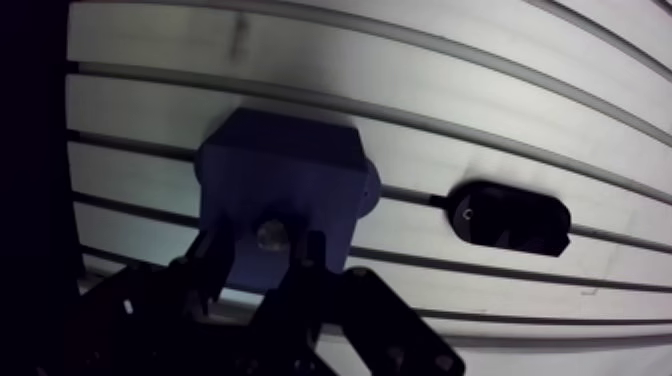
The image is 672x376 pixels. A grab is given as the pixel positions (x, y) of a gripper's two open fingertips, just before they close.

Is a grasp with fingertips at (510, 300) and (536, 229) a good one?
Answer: No

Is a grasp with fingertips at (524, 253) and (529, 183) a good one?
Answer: Yes

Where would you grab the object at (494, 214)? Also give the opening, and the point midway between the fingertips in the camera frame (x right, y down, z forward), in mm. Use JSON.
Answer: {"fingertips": [[502, 259], [522, 176]], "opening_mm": 68, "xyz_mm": [128, 16, 250]}

